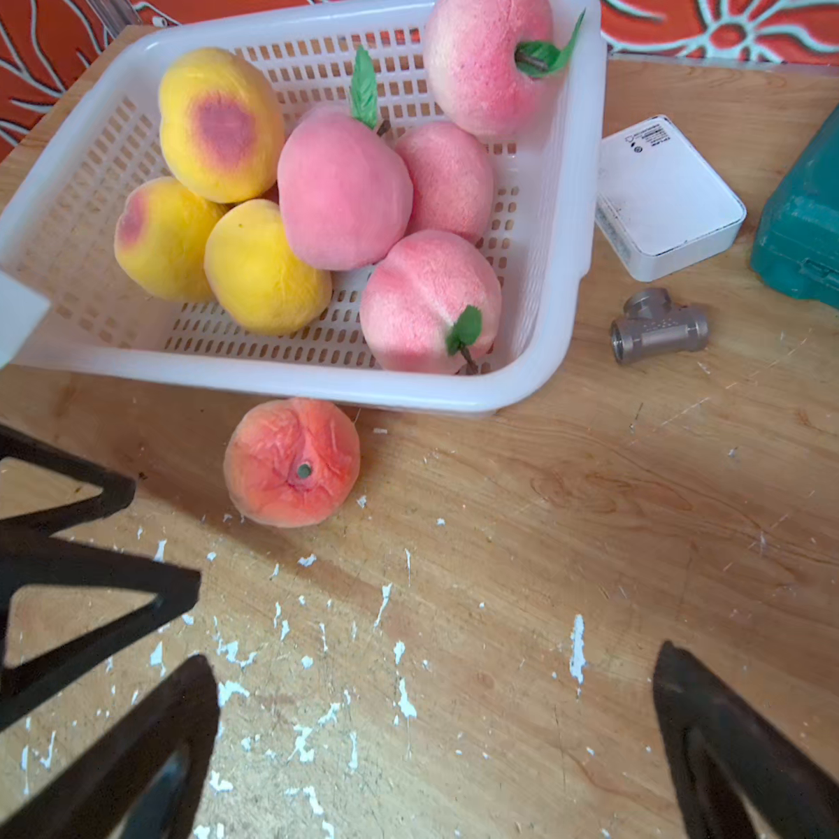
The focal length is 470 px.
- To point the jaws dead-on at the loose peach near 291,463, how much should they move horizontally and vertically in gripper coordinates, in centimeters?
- 7.4 centimeters left, 4.0 centimeters down
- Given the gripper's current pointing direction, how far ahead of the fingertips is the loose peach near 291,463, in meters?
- 0.137 meters
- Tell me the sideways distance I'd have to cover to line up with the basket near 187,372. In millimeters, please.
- 117 millimeters left
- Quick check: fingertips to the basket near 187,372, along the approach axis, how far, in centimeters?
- 13.7 centimeters
